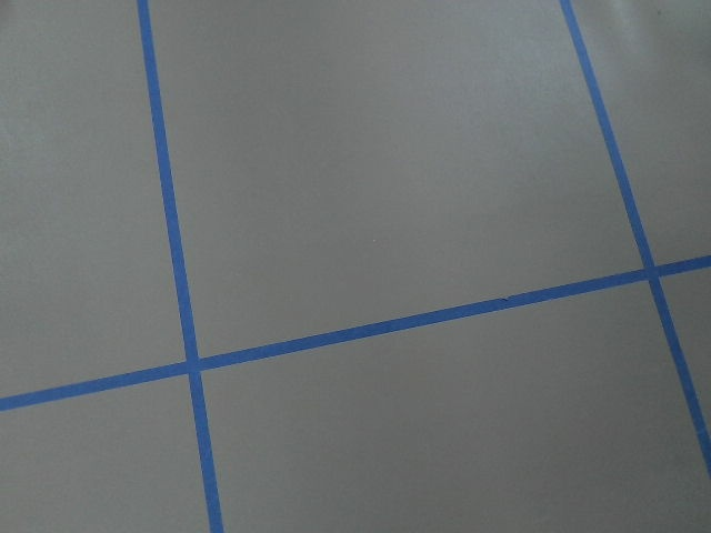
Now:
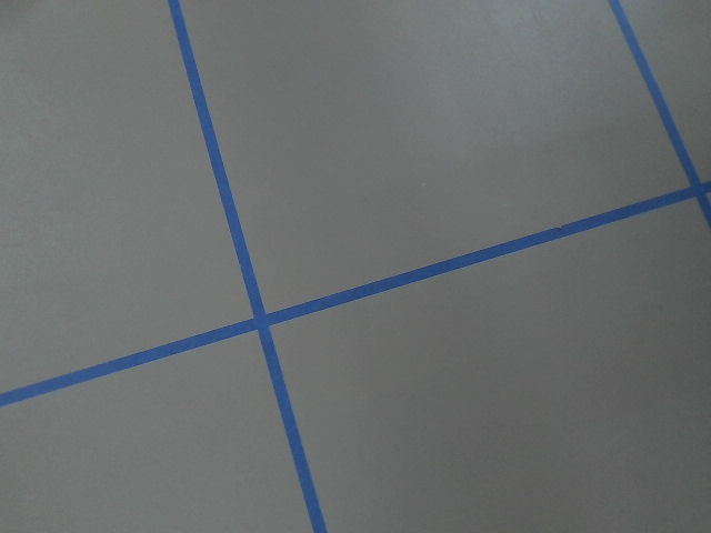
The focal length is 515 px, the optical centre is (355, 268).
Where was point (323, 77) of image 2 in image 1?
[286, 121]
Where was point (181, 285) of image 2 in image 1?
[117, 320]
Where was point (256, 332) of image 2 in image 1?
[186, 376]
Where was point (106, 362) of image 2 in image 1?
[32, 391]
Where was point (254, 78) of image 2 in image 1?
[216, 116]
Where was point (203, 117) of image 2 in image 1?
[160, 150]
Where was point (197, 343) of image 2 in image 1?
[125, 381]
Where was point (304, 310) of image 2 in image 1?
[238, 358]
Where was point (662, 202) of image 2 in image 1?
[613, 282]
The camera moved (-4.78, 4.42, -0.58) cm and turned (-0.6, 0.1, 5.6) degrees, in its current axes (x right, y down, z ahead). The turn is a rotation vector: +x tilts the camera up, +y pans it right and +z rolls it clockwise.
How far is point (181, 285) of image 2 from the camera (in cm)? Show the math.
Same point in image 1: (117, 320)
Lens distortion: small
With the camera's turn undone = (117, 320) rotated by (0.6, -0.1, -5.6) degrees = (122, 338)
Parallax in x = 122 − 181 = -59 px
Pixels from centre = 122 − 355 = -233 px
Depth = (focal length × move right − pixels from centre × move ahead) / parallax = (515 × (-4.78) − (-233) × (-0.58)) / (-59) = (-2461.7 − 135.14) / (-59) = -2596.84 / (-59) = 44.0 cm
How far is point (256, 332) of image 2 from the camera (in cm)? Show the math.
Same point in image 1: (186, 376)
Lens distortion: small
With the camera's turn undone = (186, 376) rotated by (0.6, -0.1, -5.6) degrees = (196, 386)
Parallax in x = 196 − 256 = -60 px
Pixels from centre = 196 − 355 = -159 px
Depth = (focal length × move right − pixels from centre × move ahead) / parallax = (515 × (-4.78) − (-159) × (-0.58)) / (-60) = (-2461.7 − 92.22) / (-60) = -2553.92 / (-60) = 42.6 cm
